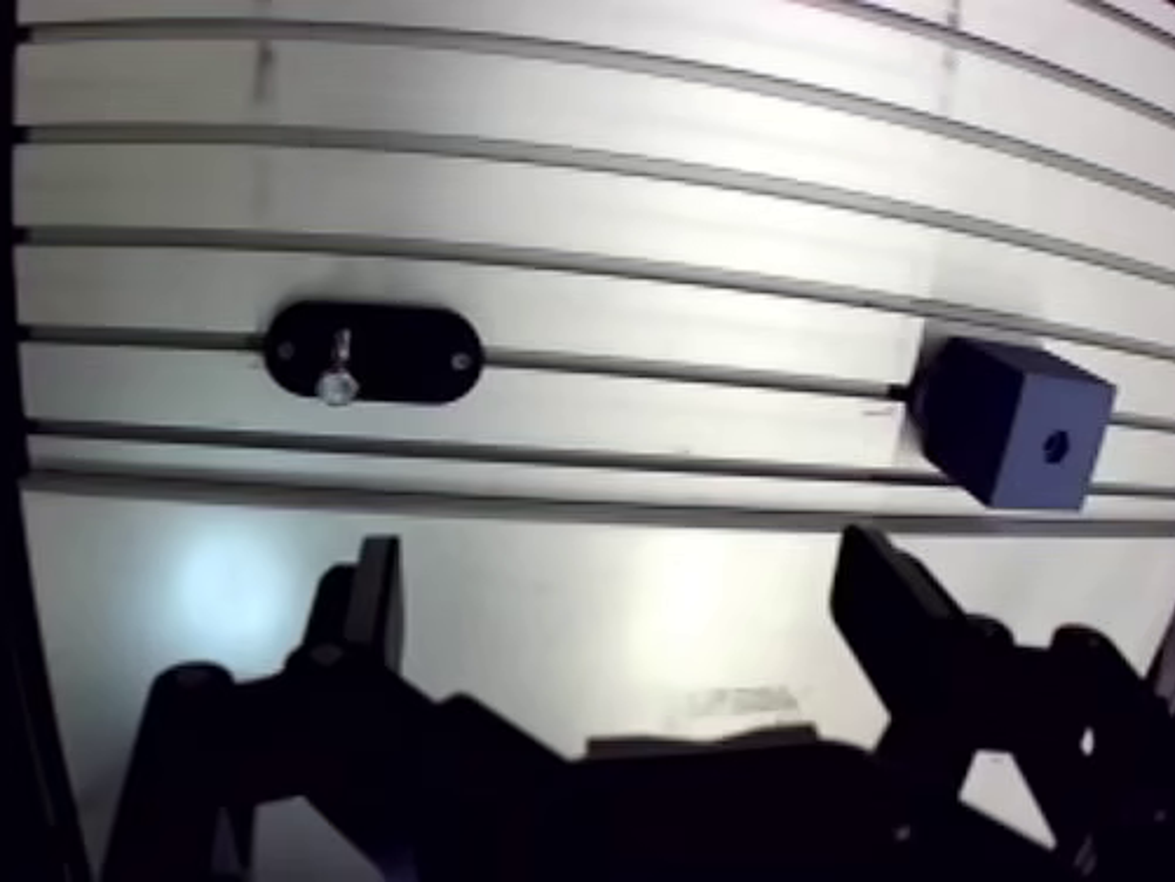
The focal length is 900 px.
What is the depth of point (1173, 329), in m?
0.46
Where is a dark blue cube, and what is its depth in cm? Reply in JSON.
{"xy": [1016, 423], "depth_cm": 39.3}
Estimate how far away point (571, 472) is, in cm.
46.3
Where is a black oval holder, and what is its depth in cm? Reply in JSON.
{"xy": [376, 353], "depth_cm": 41.9}
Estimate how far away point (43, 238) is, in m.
0.40
